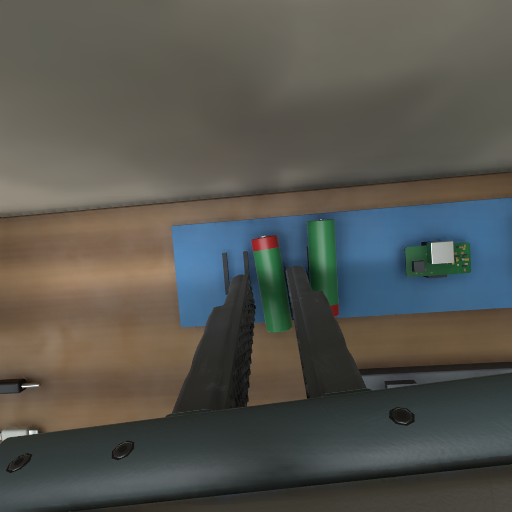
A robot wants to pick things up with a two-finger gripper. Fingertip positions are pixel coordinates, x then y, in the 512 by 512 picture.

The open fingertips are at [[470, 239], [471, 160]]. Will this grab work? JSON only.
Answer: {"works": false, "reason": "finger_hits_object"}

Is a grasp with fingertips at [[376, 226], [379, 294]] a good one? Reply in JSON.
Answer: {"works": false, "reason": "misses"}

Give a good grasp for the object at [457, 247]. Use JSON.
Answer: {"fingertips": [[433, 224], [433, 293]]}

